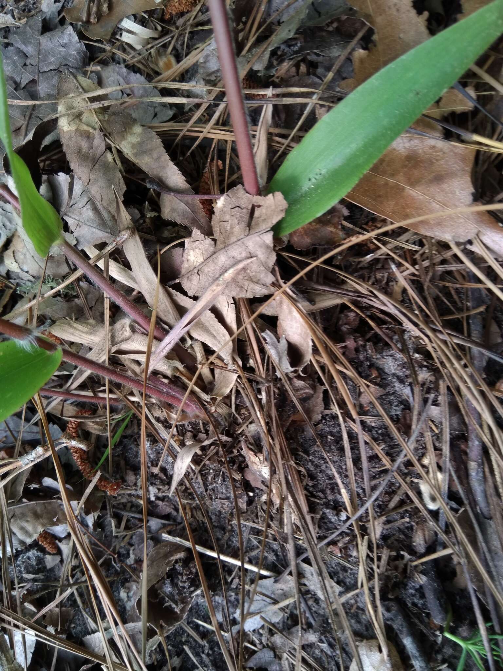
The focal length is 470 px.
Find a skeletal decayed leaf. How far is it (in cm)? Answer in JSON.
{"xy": [234, 245], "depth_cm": 16.0}
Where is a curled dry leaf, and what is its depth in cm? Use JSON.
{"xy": [88, 162], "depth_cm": 18.3}
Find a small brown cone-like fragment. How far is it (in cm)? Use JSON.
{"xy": [208, 186], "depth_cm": 18.1}
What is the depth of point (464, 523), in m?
0.17
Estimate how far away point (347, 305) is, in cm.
18.0
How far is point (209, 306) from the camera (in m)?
0.17
